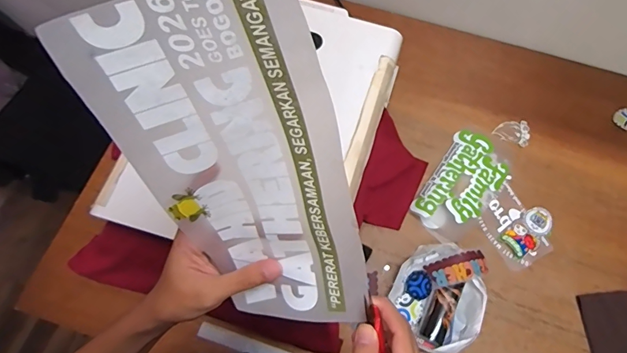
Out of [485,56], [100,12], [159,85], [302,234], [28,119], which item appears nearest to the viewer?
[100,12]

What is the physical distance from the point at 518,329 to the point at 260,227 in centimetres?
64.5

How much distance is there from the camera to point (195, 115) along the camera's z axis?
26.8cm

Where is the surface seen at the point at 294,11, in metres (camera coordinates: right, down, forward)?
(-0.011, -0.096, 0.230)

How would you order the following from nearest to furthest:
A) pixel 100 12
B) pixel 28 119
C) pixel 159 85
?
pixel 100 12 < pixel 159 85 < pixel 28 119

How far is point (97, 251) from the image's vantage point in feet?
2.481

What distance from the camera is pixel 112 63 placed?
0.238 metres

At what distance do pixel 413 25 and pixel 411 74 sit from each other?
14.9cm

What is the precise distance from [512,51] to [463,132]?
0.951ft

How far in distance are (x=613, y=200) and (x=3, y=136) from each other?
2199 mm

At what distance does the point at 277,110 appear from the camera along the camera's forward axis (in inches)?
10.83

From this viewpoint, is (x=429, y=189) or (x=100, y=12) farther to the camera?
(x=429, y=189)

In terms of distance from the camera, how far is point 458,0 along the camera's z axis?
3.052ft

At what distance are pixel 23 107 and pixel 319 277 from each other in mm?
1894

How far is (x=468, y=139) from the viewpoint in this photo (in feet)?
2.792

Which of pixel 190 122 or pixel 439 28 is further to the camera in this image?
pixel 439 28

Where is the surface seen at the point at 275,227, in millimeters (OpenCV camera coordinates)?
(-29, 41, 330)

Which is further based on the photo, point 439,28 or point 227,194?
point 439,28

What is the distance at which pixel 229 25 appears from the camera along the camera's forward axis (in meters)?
0.236

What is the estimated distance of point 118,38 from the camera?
0.231 m

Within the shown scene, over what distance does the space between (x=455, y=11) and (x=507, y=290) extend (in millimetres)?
678

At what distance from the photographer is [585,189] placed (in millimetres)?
795

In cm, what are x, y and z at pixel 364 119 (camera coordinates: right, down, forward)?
(9.4, -10.3, 70.5)
